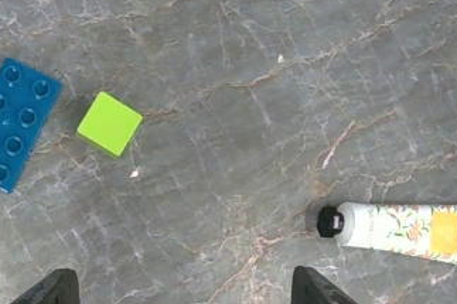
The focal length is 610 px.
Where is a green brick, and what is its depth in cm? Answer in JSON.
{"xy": [112, 119], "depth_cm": 30.5}
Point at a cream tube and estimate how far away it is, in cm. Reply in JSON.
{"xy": [433, 232], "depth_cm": 35.3}
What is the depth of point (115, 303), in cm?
33.1
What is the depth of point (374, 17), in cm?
36.0
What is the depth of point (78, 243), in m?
0.33
